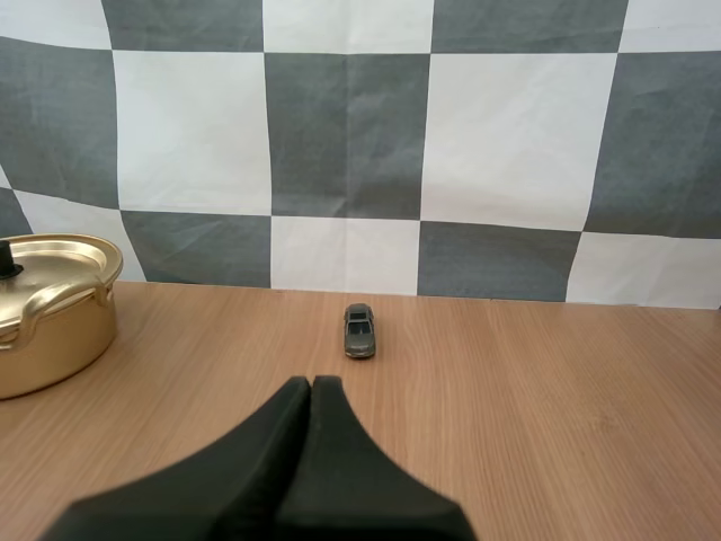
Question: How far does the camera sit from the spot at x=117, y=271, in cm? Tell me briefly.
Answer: The spot at x=117, y=271 lies at roughly 35.4 cm from the camera.

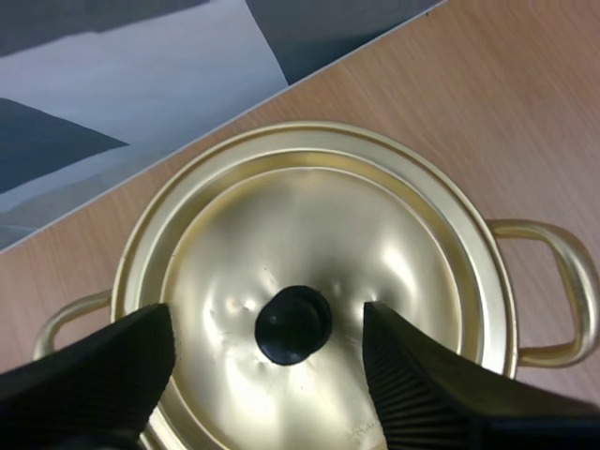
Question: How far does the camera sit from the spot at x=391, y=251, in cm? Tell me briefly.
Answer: The spot at x=391, y=251 lies at roughly 16.0 cm from the camera.

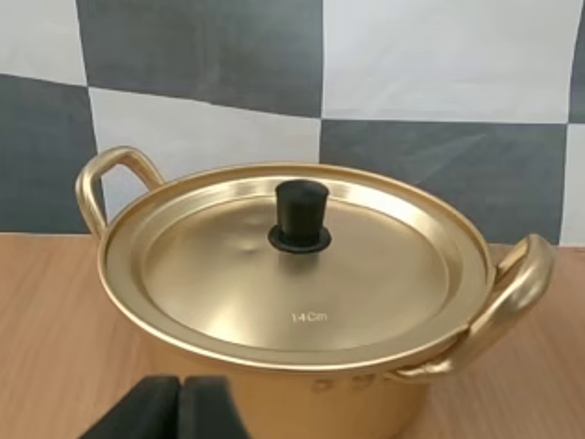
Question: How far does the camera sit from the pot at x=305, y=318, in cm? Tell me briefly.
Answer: The pot at x=305, y=318 lies at roughly 28.1 cm from the camera.

